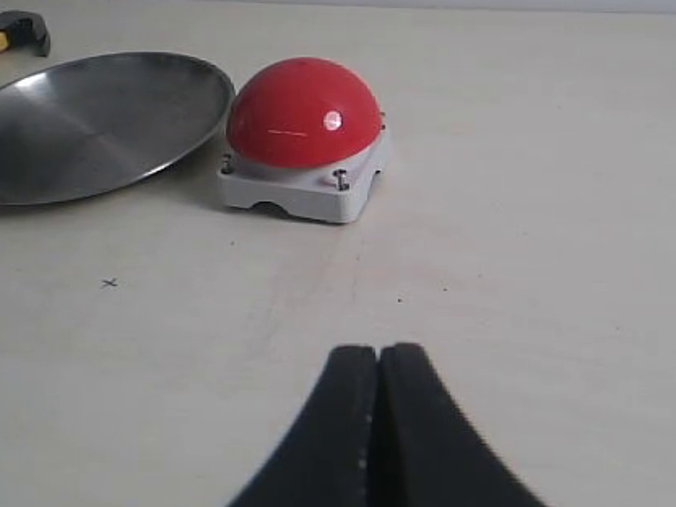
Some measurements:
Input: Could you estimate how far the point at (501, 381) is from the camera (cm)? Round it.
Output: 35
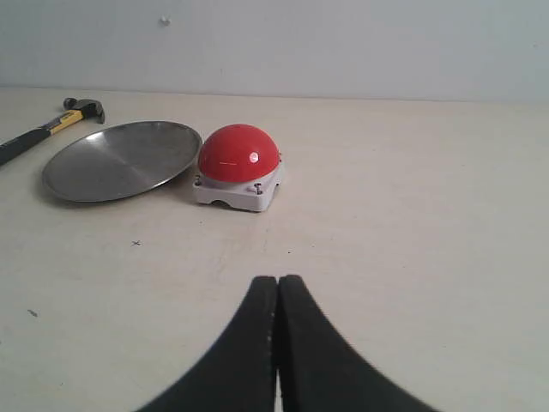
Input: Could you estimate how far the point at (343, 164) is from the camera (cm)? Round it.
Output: 52
